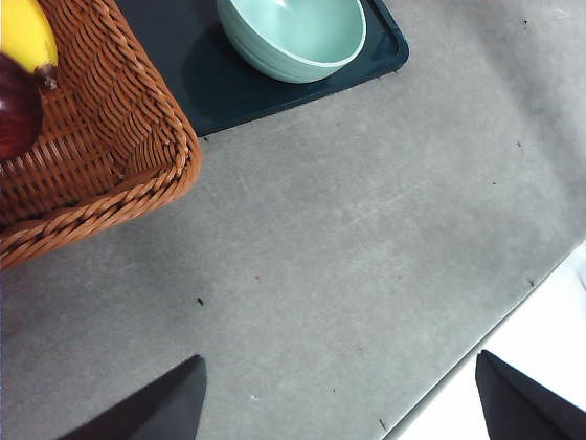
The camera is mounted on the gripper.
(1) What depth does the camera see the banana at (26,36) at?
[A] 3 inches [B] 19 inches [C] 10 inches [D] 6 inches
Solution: [C]
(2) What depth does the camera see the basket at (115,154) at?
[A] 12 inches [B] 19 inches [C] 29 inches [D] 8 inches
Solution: [A]
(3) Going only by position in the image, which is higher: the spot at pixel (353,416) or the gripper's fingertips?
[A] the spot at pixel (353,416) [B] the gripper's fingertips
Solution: [B]
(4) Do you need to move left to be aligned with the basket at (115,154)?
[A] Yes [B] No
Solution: [A]
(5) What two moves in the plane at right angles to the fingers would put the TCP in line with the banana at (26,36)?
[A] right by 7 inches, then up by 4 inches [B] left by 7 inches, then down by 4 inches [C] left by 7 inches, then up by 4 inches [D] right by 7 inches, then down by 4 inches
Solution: [C]
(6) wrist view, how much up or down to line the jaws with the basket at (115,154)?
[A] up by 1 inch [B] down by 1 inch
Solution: [A]
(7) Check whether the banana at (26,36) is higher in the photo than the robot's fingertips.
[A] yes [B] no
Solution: [A]
